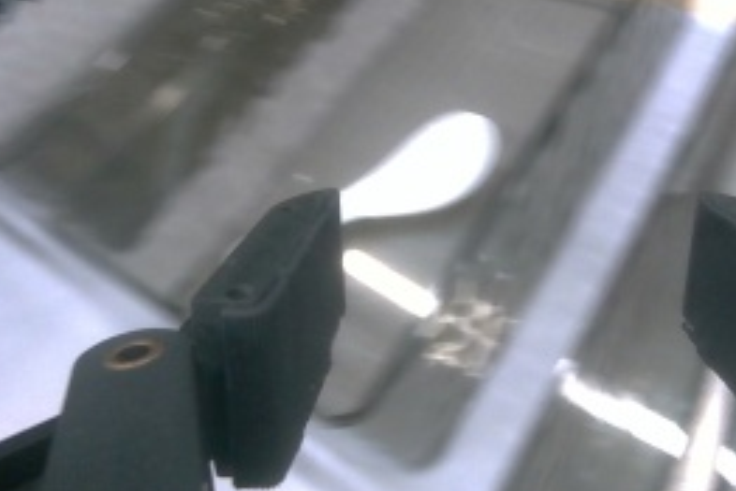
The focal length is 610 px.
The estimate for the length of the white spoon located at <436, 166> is 6.8 centimetres.
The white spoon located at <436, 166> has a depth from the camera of 26.7 centimetres.
